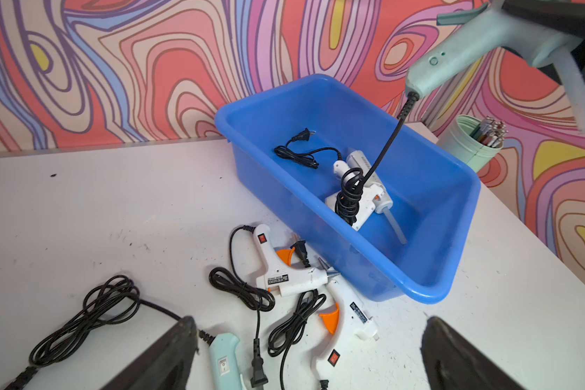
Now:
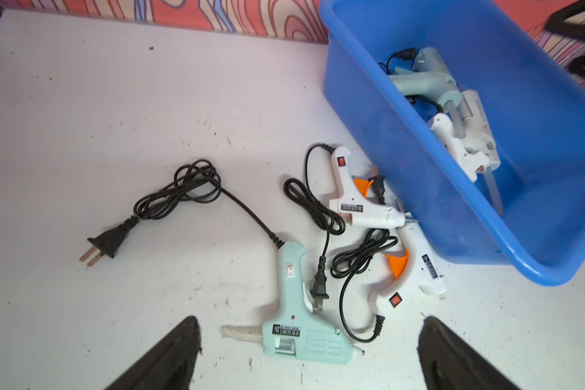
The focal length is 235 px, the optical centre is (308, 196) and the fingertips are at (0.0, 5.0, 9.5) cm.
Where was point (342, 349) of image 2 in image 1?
out of view
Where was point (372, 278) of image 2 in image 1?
[311, 342]
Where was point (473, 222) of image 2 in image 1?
[373, 264]
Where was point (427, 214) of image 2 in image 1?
[346, 264]
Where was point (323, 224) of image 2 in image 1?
[253, 304]
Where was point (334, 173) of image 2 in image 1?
[258, 250]
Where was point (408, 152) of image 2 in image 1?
[314, 218]
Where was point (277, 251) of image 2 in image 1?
[208, 349]
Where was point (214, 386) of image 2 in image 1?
out of view
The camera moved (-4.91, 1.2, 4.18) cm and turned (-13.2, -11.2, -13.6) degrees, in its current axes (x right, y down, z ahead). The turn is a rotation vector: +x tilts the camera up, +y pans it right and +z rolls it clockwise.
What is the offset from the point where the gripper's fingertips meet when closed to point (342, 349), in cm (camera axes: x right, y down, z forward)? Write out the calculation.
Match in image 1: out of view, so can't triangulate
Depth ≈ 24.6 cm
Right of the camera ≈ 3.5 cm
Down from the camera ≈ 15.0 cm
Offset = (right, down, depth) - fingertips = (3.5, 15.0, 24.6) - (0.0, 5.0, 9.5) = (3.5, 10.0, 15.1) cm
Between the fingers? no
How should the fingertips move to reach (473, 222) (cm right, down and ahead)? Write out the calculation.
Match in image 1: (373, 264)
Lens distortion: small
Without the rotation = (373, 264) rotated by (13.2, 11.2, 13.6) degrees = (409, 230)
Disparity in x = 409 - 473 = -64 px
Pixels from centre = 409 - 308 = 101 px
Depth = (focal length * move right - pixels from centre * move ahead) / disparity = (235 * (-4.91) - 101 * 4.18) / (-64) = (-1153.85 - 422.18) / (-64) = -1576.03 / (-64) = 24.6 cm
Right of the camera ≈ 17.3 cm
Down from the camera ≈ 2.5 cm
Offset = (right, down, depth) - fingertips = (17.3, 2.5, 24.6) - (0.0, 5.0, 9.5) = (17.3, -2.5, 15.1) cm
Between the fingers? no
